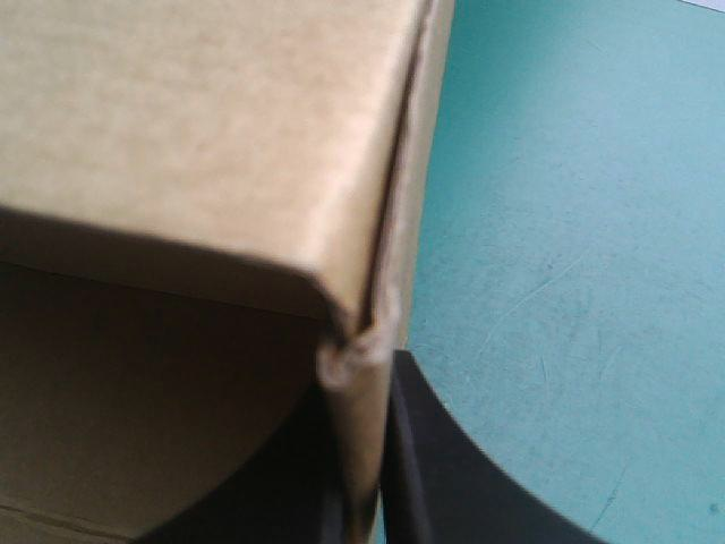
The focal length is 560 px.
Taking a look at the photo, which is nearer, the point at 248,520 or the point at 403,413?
the point at 248,520

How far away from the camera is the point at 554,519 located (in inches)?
2.55

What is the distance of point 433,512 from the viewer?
0.065m

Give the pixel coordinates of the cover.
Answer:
(215, 125)

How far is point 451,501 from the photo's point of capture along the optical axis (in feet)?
0.224

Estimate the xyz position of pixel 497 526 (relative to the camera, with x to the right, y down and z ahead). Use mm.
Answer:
(15, 31, 62)

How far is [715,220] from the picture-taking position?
29.7 cm

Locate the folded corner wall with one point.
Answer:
(227, 147)

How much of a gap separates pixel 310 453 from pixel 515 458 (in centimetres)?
17.0

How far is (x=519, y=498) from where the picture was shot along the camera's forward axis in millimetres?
70

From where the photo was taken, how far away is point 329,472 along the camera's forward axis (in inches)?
2.97

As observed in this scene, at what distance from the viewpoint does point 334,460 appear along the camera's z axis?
7.9 centimetres

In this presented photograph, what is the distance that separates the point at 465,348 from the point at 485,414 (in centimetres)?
3.0

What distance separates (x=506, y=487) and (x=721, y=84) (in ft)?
1.258

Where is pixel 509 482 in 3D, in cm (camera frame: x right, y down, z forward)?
(1.9, 3.1, 7.4)

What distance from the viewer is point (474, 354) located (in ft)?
0.823

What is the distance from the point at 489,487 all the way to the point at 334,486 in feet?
0.065
